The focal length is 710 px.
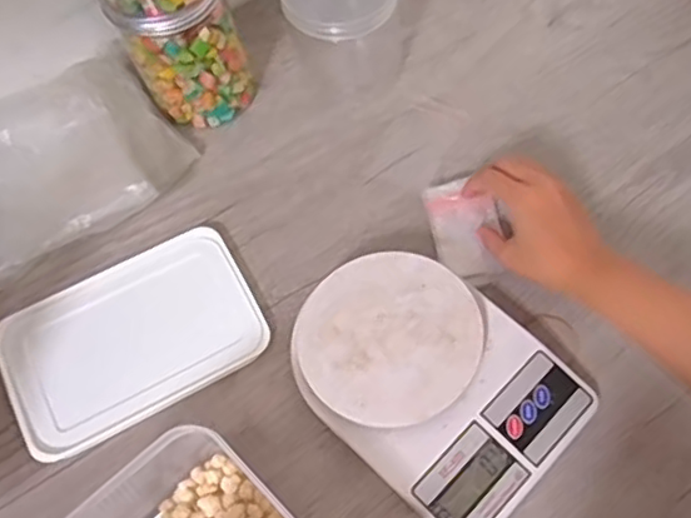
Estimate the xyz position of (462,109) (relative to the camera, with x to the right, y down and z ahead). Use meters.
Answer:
(0.109, -0.137, 0.653)

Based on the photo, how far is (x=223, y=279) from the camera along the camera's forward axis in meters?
0.591

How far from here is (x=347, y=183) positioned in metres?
0.638

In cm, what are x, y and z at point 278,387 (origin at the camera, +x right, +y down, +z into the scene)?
(-4.9, 9.8, 54.4)

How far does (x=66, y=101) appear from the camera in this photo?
640 mm

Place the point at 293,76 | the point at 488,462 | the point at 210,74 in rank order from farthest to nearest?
the point at 293,76, the point at 210,74, the point at 488,462

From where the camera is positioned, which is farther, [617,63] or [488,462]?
[617,63]

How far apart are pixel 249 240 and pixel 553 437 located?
297 mm

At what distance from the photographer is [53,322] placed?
0.597 meters

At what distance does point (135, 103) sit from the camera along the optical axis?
0.655 m

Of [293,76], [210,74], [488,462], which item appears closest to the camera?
[488,462]

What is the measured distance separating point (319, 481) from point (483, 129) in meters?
0.338

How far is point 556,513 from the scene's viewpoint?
0.471 metres

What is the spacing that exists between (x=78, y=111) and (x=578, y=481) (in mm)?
501

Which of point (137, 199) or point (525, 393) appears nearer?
point (525, 393)

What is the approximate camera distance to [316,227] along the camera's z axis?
62.1 cm

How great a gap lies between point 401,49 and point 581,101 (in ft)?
0.591

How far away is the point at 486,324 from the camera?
51.4 centimetres

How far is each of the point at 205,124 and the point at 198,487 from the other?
0.330m

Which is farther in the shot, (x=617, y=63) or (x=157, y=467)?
(x=617, y=63)

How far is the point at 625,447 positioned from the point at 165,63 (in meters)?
0.467

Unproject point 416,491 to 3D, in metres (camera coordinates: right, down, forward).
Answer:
(0.049, 0.159, 0.476)

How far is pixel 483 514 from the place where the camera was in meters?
0.470
